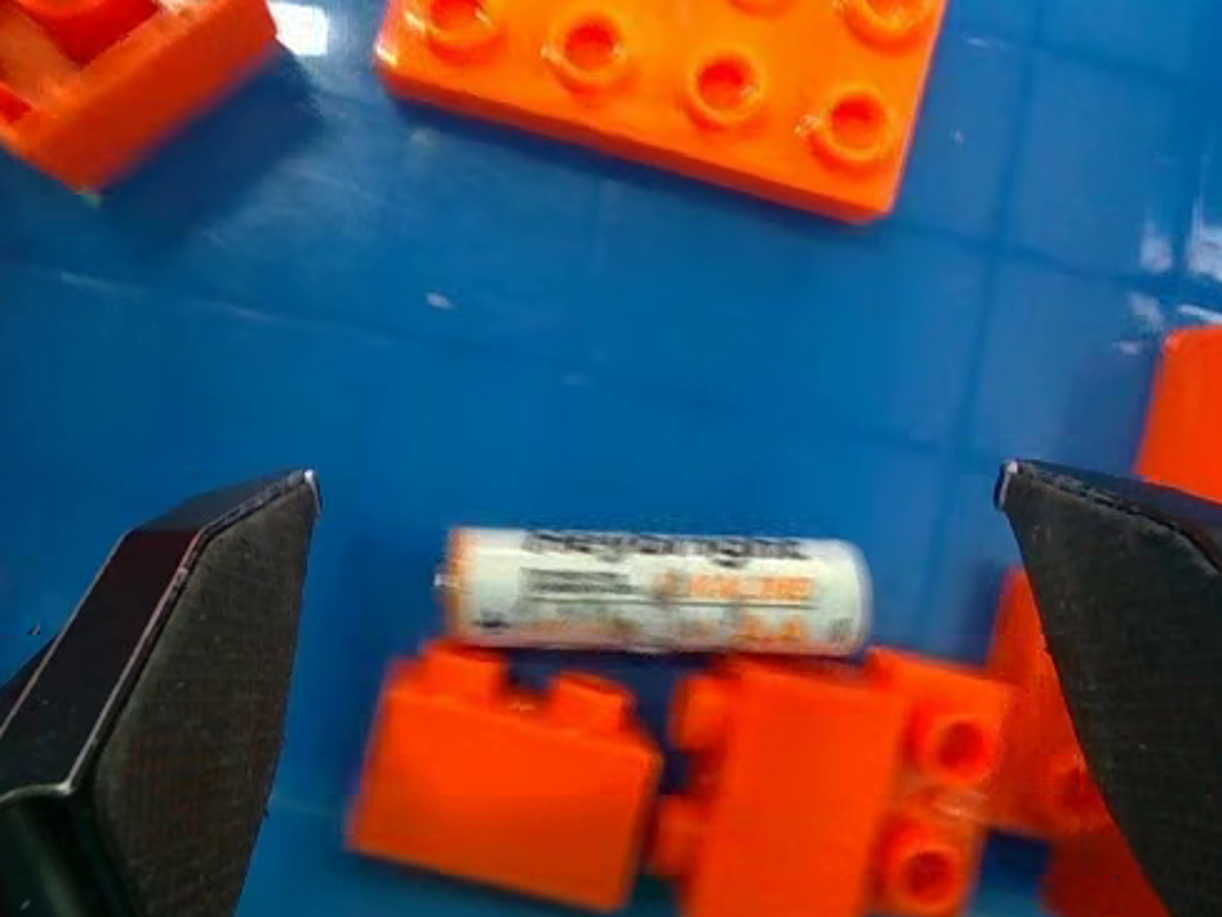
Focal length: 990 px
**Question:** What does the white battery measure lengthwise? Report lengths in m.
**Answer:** 0.05

